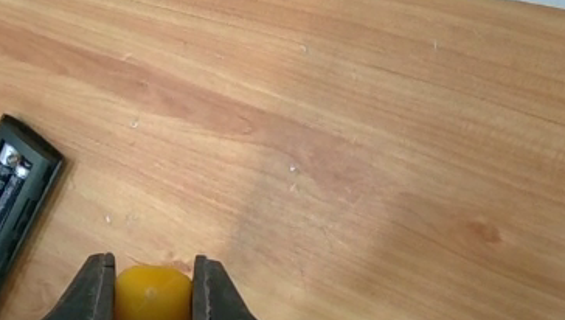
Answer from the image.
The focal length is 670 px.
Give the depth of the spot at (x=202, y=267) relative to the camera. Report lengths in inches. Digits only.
5.3

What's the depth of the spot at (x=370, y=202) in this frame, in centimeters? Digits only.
22.6

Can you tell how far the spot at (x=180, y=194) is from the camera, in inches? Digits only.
10.0

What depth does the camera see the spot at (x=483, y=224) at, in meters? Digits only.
0.214

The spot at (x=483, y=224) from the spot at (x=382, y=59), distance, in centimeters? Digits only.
6.0

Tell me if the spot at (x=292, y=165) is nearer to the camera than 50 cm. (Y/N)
Y

